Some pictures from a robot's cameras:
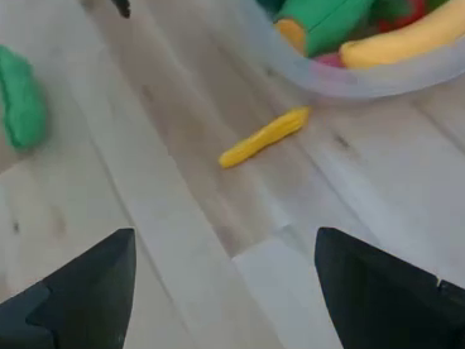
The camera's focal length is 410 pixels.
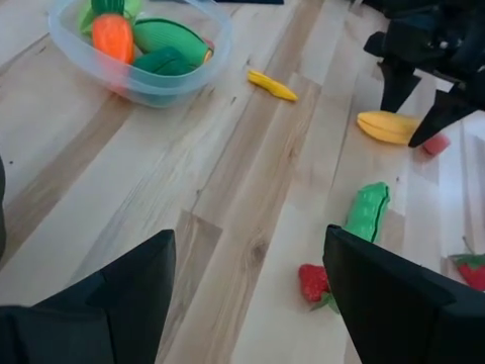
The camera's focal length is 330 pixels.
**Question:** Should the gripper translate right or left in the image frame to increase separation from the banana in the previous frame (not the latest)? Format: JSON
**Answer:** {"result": "left"}

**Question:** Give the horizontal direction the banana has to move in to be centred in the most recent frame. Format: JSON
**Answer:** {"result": "left"}

